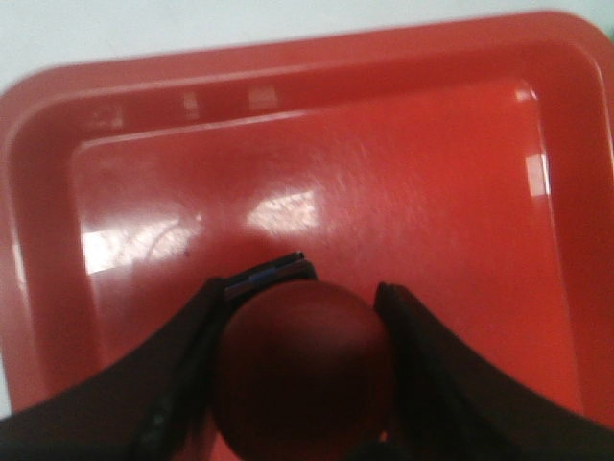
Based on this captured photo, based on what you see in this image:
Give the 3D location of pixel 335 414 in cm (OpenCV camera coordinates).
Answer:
(0.5, 4.1, 9.5)

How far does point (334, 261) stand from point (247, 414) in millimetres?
123

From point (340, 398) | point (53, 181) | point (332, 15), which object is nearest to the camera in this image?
point (340, 398)

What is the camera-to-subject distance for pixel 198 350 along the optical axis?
90mm

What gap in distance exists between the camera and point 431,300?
8.70 inches

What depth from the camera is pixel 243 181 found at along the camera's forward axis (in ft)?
0.679

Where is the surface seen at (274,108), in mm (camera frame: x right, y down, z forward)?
(-14, -44, 204)

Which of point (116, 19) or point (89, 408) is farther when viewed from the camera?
point (116, 19)

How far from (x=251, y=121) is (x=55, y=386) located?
12.8cm

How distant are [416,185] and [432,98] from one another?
0.042 metres

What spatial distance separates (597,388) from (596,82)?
0.143 meters

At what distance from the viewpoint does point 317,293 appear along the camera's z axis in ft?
0.342

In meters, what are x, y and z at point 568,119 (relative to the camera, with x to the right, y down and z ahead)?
(0.118, -0.040, 0.214)

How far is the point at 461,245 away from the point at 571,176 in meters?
0.059

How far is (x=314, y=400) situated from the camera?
0.094m

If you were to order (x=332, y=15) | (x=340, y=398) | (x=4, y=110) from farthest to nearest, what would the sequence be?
(x=332, y=15)
(x=4, y=110)
(x=340, y=398)

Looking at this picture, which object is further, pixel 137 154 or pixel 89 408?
pixel 137 154

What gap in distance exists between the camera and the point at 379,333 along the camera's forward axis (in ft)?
0.337

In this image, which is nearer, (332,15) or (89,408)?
(89,408)

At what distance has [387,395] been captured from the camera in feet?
0.327

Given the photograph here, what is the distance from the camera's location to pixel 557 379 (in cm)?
23.1

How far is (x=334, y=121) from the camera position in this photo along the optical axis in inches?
8.42

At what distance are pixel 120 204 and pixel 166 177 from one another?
0.022 meters
